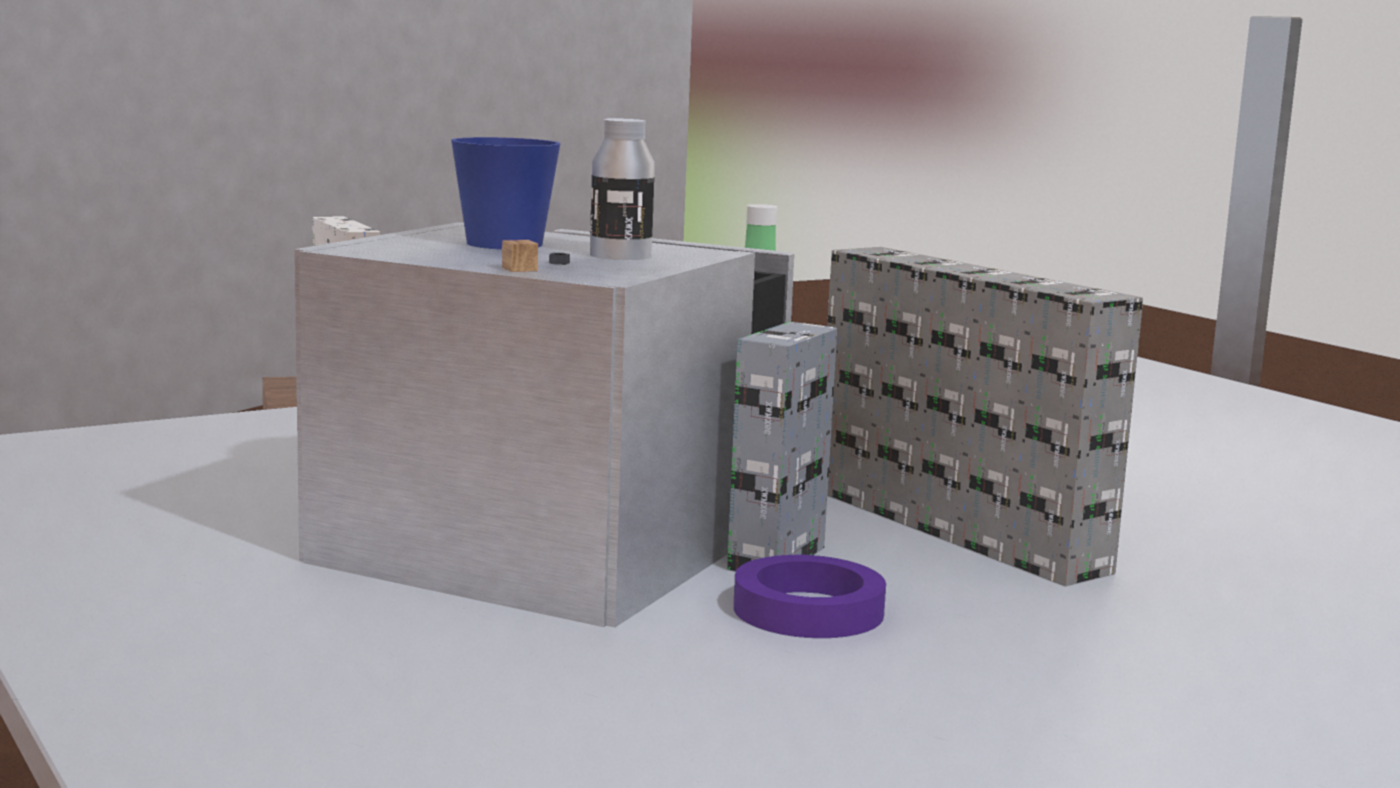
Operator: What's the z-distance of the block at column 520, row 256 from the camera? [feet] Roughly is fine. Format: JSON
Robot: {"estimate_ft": 4}
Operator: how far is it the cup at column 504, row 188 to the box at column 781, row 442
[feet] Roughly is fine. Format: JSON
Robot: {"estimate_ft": 1}
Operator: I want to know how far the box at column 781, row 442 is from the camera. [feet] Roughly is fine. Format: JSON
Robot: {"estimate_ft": 4}
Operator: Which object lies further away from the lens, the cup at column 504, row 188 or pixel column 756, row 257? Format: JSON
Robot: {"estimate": "pixel column 756, row 257"}
